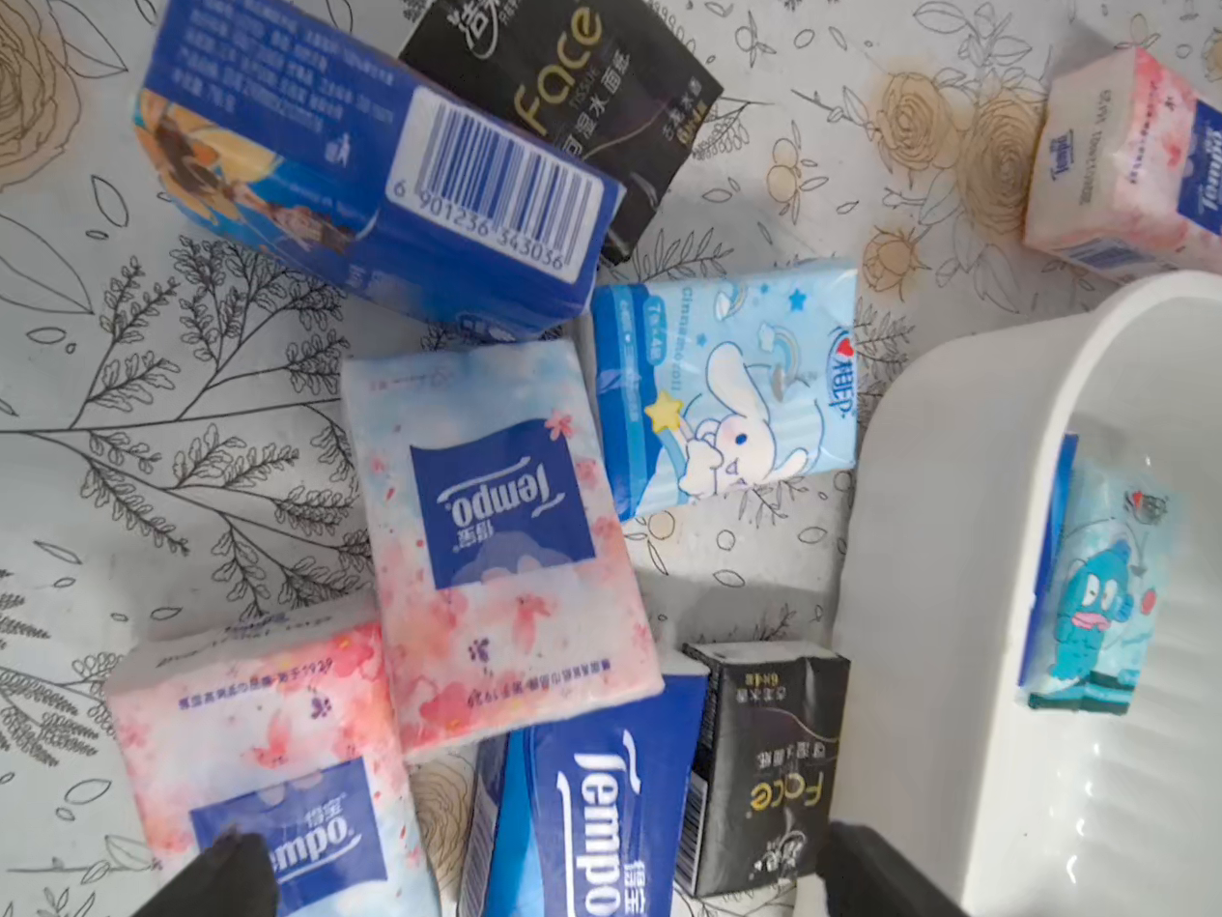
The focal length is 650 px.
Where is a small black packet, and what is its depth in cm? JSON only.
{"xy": [770, 768], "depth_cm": 17.6}
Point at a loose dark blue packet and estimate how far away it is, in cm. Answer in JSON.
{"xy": [582, 828], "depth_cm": 15.3}
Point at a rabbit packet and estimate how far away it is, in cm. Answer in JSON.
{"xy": [728, 387], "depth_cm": 15.4}
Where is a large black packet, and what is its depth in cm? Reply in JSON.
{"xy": [566, 56], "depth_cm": 13.7}
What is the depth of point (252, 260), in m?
0.144
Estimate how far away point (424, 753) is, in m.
0.116
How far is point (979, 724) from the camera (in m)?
0.147
